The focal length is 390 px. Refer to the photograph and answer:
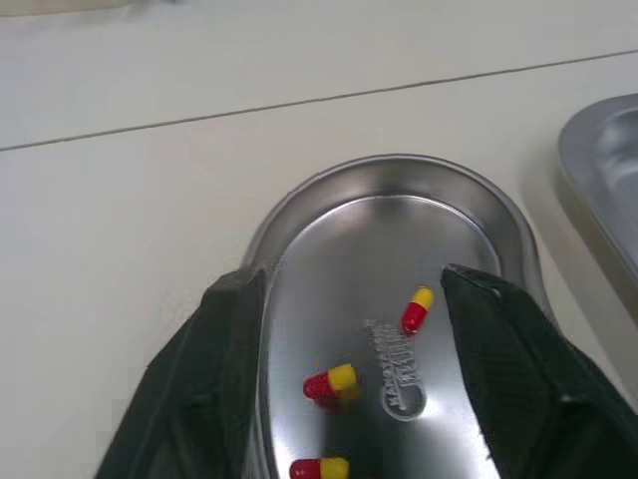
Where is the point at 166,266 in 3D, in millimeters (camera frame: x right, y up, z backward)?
(-73, -12, -184)

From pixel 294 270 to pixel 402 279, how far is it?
0.05 m

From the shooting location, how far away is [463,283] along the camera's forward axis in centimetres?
9.1

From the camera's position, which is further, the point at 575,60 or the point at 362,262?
the point at 575,60

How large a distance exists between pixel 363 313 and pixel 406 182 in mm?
63

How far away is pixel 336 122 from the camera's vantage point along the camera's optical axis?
23.7 cm

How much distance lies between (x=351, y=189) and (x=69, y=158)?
18.7 centimetres

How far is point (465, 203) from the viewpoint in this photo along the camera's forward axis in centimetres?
17.1

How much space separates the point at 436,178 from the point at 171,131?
170 millimetres

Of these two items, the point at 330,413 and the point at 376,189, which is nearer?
the point at 330,413

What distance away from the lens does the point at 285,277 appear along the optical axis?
171 millimetres

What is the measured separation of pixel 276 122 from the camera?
0.24 m

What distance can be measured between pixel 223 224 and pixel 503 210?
0.13m

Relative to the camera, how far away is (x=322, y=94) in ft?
0.84

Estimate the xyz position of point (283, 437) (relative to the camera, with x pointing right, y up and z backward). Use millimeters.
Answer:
(-13, -66, -134)

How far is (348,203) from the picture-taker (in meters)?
0.19

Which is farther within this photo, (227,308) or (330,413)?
(330,413)

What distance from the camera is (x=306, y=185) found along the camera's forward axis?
0.18m

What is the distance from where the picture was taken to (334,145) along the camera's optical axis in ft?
0.74

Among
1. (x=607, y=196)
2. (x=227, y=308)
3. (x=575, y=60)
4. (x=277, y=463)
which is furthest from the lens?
(x=575, y=60)

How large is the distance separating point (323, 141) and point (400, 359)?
0.435 feet

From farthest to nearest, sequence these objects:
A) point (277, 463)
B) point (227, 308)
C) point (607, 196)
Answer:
point (607, 196) → point (277, 463) → point (227, 308)

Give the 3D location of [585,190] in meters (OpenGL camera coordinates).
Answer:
(0.104, 0.021, -0.154)
